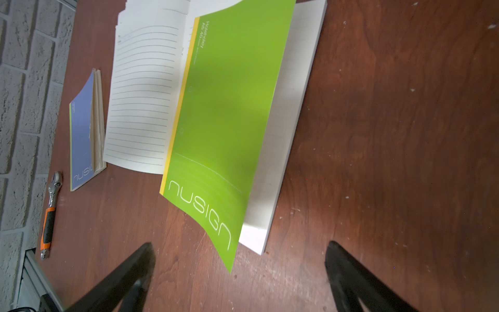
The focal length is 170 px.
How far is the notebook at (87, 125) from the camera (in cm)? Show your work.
Real size: about 21.4 cm
Edge pixels: (87, 80), (88, 180)
Apparent size = sqrt((88 - 87)^2 + (180 - 80)^2) = 100 px
Depth = focal length * real size / apparent size = 170 * 21.4 / 100 = 36.4 cm
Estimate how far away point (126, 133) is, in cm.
26.4
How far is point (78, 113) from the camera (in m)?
0.400
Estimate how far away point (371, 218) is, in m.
0.123
